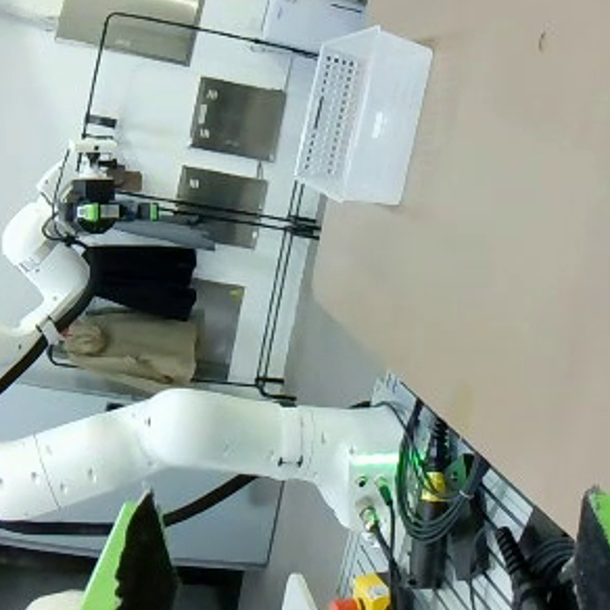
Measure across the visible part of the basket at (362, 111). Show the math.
Physical size ≈ 20.1 cm
Opposite edges: (344, 202), (381, 31)
Size in the image = √((381 − 344)² + (202 − 31)²) = 175 px
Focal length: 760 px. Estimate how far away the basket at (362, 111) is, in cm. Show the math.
Depth = focal length × physical size / size in the image = 760 × 20.1 / 175 = 87.3 cm
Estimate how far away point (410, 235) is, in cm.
84.6
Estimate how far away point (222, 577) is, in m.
5.154
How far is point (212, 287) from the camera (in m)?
4.279
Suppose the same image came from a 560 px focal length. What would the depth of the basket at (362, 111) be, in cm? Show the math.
Depth = focal length × physical size / size in the image = 560 × 20.1 / 175 = 64.3 cm
